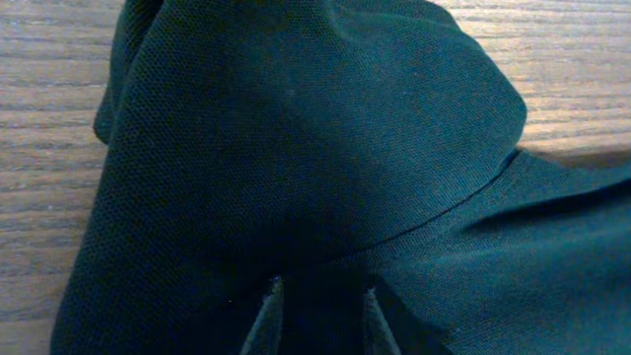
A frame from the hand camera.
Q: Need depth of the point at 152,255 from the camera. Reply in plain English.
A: Roughly 8.4 cm from the viewpoint.
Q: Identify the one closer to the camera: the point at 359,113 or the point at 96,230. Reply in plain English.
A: Should be the point at 96,230.
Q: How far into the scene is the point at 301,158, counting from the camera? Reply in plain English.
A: About 10.4 cm.
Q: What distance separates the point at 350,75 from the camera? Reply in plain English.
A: The point at 350,75 sits about 11.2 cm away.
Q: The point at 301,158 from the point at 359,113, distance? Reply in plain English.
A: That's roughly 2.7 cm.
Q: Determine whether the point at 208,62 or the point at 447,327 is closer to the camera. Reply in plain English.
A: The point at 208,62 is closer to the camera.
